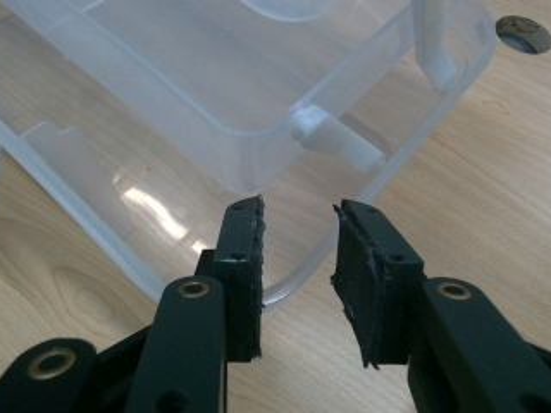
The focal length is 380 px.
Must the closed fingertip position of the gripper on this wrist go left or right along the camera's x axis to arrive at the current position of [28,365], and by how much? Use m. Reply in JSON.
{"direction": "left", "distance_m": 0.044}

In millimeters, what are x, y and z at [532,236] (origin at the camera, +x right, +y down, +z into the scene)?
(161, 19, 236)

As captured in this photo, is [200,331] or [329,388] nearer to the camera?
[200,331]

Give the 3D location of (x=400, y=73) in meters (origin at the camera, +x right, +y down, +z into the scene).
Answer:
(0.097, -0.104, 0.292)

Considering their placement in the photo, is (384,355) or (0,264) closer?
(384,355)

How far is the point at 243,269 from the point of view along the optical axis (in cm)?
7.6

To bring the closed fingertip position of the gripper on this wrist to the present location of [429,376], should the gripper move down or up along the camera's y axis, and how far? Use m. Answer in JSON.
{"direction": "down", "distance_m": 0.024}

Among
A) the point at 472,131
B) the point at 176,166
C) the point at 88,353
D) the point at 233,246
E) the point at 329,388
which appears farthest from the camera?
the point at 472,131

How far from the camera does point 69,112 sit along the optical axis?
0.249 m

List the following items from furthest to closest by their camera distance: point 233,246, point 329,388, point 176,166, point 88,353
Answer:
1. point 176,166
2. point 329,388
3. point 233,246
4. point 88,353

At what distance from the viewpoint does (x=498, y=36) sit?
32.7 cm

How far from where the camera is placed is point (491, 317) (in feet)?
0.211

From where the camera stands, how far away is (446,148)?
0.263 meters

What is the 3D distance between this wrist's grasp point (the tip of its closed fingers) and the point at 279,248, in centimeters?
10.6

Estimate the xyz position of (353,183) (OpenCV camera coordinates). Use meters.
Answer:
(0.050, -0.015, 0.242)

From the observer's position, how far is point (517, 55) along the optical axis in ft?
1.035

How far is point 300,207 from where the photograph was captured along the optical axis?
0.231 meters

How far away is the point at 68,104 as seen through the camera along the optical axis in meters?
0.252

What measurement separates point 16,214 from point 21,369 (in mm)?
195

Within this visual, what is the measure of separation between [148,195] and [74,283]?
0.063m

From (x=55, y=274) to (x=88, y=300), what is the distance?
0.96 inches

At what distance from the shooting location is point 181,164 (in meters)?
0.237

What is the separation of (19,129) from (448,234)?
11.10 inches

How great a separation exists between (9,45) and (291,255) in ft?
0.857

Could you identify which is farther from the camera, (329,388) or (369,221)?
(329,388)

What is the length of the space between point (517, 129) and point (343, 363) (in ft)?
0.707

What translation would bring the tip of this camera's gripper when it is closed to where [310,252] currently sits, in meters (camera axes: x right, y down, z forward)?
(0.014, 0.020, 0.102)
